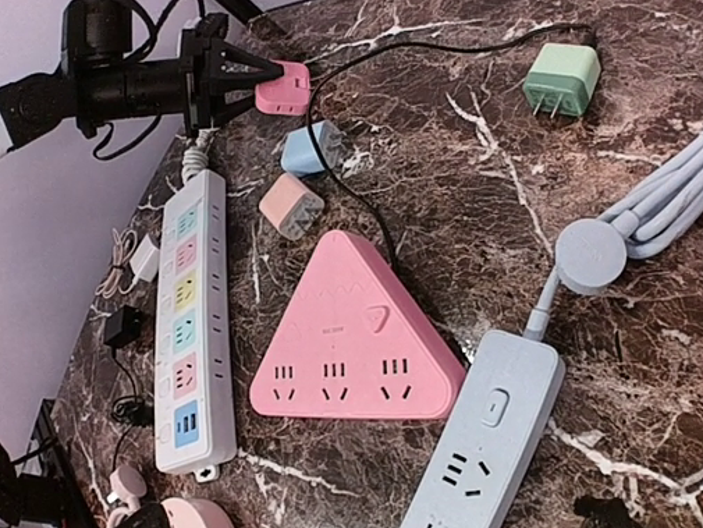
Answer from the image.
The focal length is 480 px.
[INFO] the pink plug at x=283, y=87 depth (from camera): 45.5 cm.
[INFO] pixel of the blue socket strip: x=478, y=482
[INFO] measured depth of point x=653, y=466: 18.1 cm.
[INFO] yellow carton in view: No.
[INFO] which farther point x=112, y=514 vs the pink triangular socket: Point x=112, y=514.
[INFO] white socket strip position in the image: x=194, y=328
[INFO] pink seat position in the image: Not in view.
